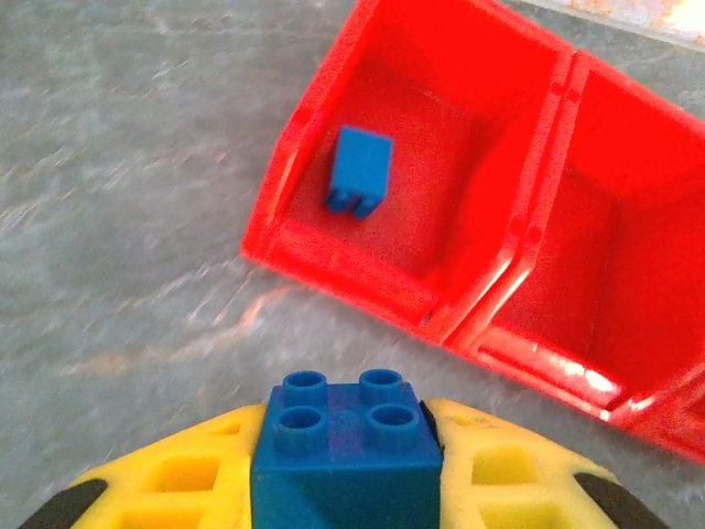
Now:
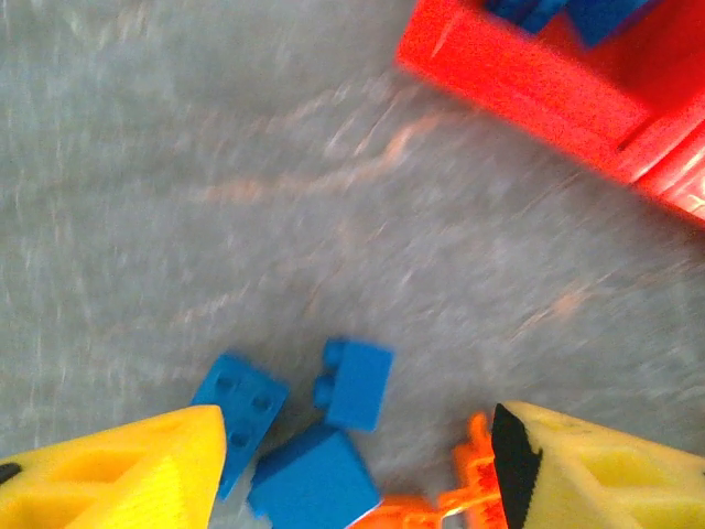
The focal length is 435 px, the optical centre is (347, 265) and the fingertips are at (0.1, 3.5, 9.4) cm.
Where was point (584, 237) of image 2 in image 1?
[416, 380]
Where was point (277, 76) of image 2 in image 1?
[145, 259]
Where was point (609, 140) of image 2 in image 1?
[417, 313]
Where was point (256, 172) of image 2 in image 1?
[122, 346]
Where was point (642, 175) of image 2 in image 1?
[447, 337]
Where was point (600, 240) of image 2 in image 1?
[430, 382]
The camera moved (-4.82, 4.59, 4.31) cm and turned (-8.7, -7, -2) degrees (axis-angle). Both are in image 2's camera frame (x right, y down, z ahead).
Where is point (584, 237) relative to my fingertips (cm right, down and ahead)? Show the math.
Match in image 1: (416, 380)
Lens distortion: small
With the camera's turn undone = (416, 380) rotated by (8.7, 7, 2) degrees = (466, 317)
Disparity in x = 466 - 584 = -118 px
Pixels from centre = 466 - 347 = 119 px
Depth = (focal length * move right - pixels from centre * move ahead) / disparity = (435 * (-4.82) - 119 * 4.31) / (-118) = (-2096.7 - 512.89) / (-118) = -2609.59 / (-118) = 22.1 cm
Right of the camera: about 12.2 cm
Down from the camera: about -1.4 cm
From the fingertips = (right, down, depth) - fingertips = (12.2, -1.4, 22.1) - (0.1, 3.5, 9.4) = (12.1, -4.9, 12.7) cm
Between the fingers? no
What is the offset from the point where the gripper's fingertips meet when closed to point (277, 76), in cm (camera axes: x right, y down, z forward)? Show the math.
Match in image 1: (145, 259)
Lens distortion: small
With the camera's turn undone = (145, 259) rotated by (8.7, 7, 2) degrees = (206, 188)
Disparity in y = 188 - 76 = 112 px
Pixels from centre = 188 - 265 = -77 px
Depth = (focal length * move down - pixels from centre * move ahead) / disparity = (435 * 4.59 - (-77) * 4.31) / 112 = (1996.65 - (-331.87)) / 112 = 2328.52 / 112 = 20.8 cm
Right of the camera = (x - centre x) * depth / focal length = (277 - 347) * 20.8 / 435 = -3.3 cm
Down from the camera = (y - centre y) * depth / focal length = (76 - 265) * 20.8 / 435 = -9.0 cm
From the fingertips = (right, down, depth) - fingertips = (-3.3, -9.0, 20.8) - (0.1, 3.5, 9.4) = (-3.4, -12.5, 11.4) cm
Between the fingers? no
